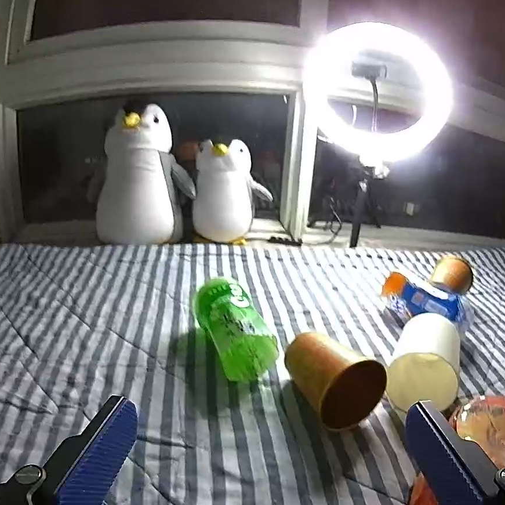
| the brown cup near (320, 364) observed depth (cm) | 31.0 |
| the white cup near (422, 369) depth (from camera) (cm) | 31.6 |
